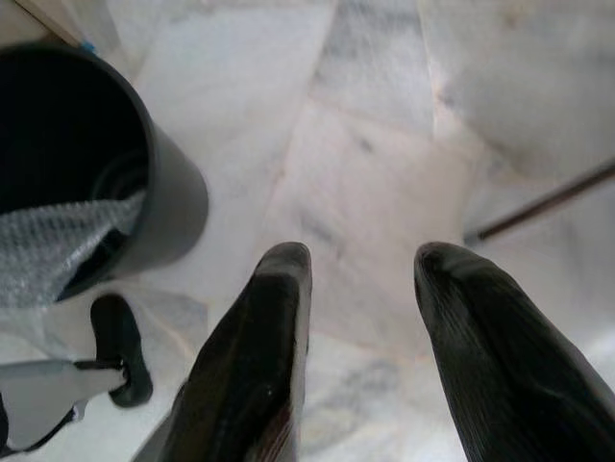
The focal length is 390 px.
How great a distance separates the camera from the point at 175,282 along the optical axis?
0.68m

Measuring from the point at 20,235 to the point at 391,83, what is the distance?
592mm

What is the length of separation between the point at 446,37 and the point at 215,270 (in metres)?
0.58

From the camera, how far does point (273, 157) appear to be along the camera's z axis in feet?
2.25

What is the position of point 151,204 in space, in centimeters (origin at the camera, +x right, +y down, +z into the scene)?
(-17.1, -2.8, 42.8)

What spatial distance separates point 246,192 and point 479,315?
2.097 ft

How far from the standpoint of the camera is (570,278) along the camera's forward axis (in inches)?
26.06

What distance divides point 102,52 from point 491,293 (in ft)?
2.70

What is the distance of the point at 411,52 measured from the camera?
2.244ft

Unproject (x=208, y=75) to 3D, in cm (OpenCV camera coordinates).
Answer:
(-17.8, -27.7, 69.6)

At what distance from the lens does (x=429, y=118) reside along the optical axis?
681 millimetres

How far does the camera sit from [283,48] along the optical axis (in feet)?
2.27

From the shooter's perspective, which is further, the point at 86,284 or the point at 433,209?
the point at 433,209

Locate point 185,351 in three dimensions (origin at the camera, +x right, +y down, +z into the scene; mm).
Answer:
(-211, 212, 679)

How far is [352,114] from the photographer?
68.5 cm

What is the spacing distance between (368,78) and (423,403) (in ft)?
1.85

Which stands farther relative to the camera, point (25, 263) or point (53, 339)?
point (53, 339)

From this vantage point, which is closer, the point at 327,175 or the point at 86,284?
the point at 86,284

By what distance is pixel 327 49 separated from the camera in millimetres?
688

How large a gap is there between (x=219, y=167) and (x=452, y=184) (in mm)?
408

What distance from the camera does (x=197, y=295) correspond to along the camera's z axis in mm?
681
